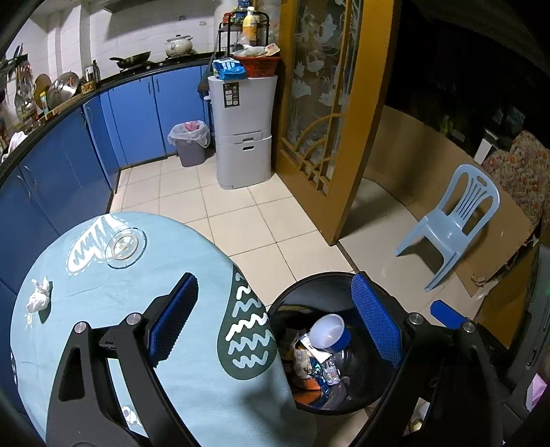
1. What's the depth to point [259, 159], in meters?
Around 1.26 m.
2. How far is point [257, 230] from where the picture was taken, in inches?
Around 43 in.
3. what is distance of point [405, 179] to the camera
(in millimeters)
Around 1297 mm.
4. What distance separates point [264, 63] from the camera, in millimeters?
Around 819 mm.
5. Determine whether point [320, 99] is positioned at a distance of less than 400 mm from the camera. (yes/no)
No.
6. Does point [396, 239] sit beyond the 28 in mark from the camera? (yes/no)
Yes.
